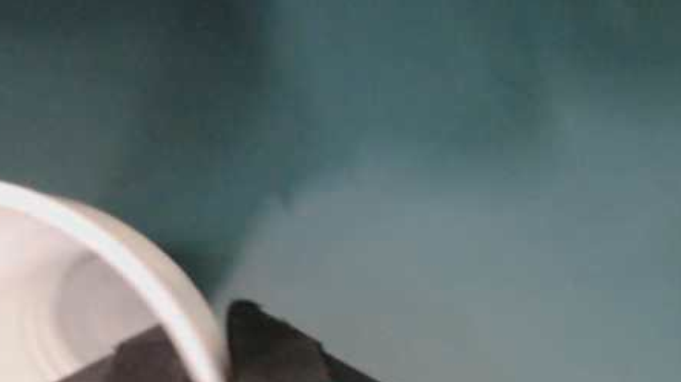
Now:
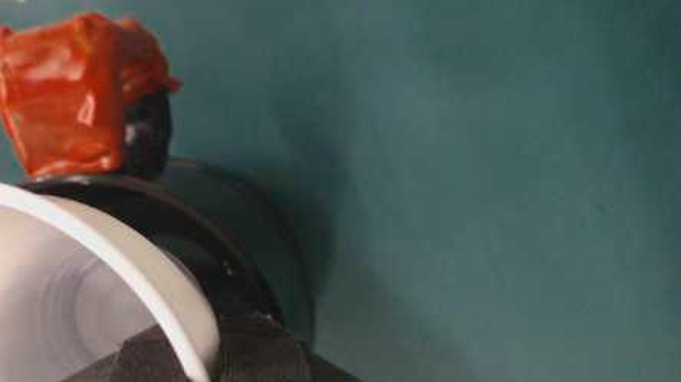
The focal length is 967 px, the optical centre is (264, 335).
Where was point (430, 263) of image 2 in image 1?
out of view
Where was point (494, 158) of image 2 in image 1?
out of view
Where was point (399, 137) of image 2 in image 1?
out of view
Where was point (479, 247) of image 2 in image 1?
out of view
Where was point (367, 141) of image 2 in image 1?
out of view
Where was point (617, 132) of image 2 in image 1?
out of view
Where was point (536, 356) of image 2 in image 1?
out of view
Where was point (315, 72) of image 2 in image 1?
out of view
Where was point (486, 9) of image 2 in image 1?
out of view
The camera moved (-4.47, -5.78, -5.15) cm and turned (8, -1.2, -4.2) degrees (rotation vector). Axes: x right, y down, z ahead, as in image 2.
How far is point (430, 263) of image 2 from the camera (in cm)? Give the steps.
Same point in image 1: out of view, so can't triangulate
Depth by eye ≈ 22.3 cm
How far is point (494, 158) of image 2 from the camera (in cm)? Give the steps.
Same point in image 1: out of view, so can't triangulate
Depth by eye ≈ 21.5 cm
